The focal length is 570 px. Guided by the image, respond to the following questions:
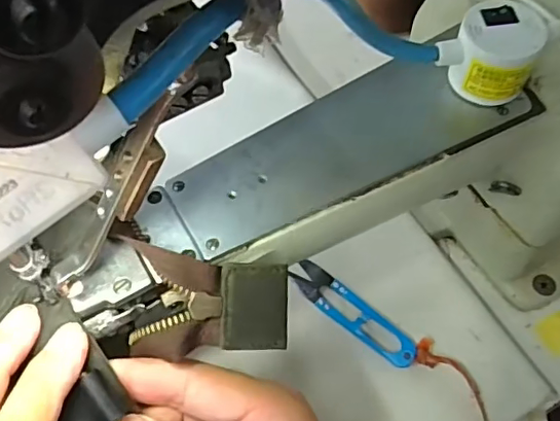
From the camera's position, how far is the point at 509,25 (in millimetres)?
252

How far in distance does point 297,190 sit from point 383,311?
0.143m

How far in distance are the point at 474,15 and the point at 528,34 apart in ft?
0.080

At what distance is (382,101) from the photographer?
27.5 centimetres

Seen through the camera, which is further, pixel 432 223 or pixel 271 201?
pixel 432 223

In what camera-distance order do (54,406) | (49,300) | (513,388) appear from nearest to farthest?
(54,406) < (49,300) < (513,388)

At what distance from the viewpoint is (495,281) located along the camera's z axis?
384 mm

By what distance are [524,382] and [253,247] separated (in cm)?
20.1

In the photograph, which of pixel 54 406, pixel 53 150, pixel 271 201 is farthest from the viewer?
pixel 271 201

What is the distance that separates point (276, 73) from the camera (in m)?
0.471

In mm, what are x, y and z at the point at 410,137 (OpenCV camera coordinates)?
(60, -33, 263)

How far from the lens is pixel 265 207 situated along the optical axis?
0.246m

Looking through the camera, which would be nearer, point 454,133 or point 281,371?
point 454,133

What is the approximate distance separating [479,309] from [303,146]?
0.565ft

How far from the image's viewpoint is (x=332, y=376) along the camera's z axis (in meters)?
0.339

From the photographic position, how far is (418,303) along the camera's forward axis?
0.355m

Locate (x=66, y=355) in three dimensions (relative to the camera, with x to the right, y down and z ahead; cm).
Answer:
(-7.7, 5.3, 20.7)

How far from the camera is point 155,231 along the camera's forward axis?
24.0 cm

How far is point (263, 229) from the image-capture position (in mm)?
241

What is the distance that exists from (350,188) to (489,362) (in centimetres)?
16.3

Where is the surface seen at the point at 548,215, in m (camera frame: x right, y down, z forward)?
(0.148, 0.003, 0.312)

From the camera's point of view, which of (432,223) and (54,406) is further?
(432,223)

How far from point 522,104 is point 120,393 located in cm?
21.7
